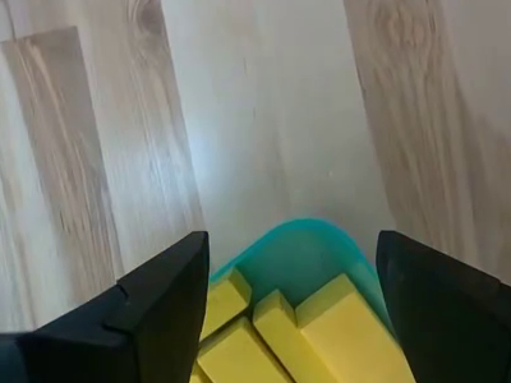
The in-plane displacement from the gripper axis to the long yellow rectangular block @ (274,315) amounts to 0.3 cm left and 6.0 cm down.
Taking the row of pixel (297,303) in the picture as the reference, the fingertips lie above it.
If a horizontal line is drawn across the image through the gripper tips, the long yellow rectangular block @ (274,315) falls below it.
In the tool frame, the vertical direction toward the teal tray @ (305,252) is down.
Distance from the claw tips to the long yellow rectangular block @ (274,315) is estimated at 7.8 cm.
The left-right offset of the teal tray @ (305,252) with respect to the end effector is 1.4 cm right.
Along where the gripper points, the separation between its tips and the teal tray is 8.1 cm.
